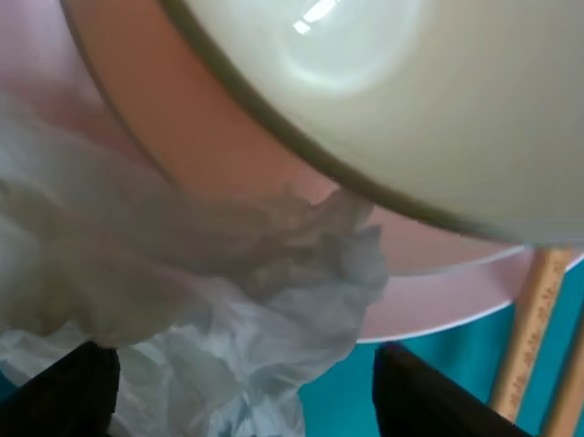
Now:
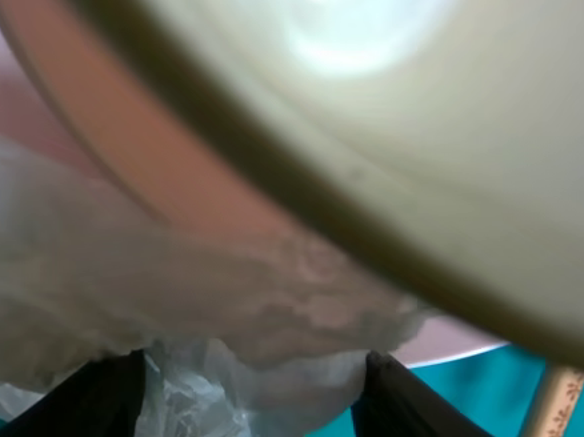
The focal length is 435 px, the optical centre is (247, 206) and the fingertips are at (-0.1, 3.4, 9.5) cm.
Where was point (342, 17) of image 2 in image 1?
[326, 48]
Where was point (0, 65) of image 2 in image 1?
[65, 79]
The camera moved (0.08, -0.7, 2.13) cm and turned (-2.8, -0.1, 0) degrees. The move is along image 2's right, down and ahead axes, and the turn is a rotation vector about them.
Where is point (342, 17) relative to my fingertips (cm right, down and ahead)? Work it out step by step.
Match in image 1: (326, 48)
Lens distortion: small
With the camera's turn undone = (326, 48) rotated by (2.8, 0.1, 0) degrees = (328, 23)
Parallax in x = 328 - 342 = -14 px
Pixels from centre = 328 - 247 = 81 px
Depth = (focal length × move right - pixels from centre × move ahead) / parallax = (435 × 0.08 - 81 × 2.13) / (-14) = (34.8 - 172.53) / (-14) = -137.73 / (-14) = 9.8 cm
Right of the camera = (x - centre x) × depth / focal length = (342 - 247) × 9.8 / 435 = 2.1 cm
Down from the camera = (y - centre y) × depth / focal length = (17 - 206) × 9.8 / 435 = -4.3 cm
From the fingertips = (right, down, depth) - fingertips = (2.1, -4.3, 9.8) - (-0.1, 3.4, 9.5) = (2.2, -7.7, 0.3) cm
Between the fingers? no
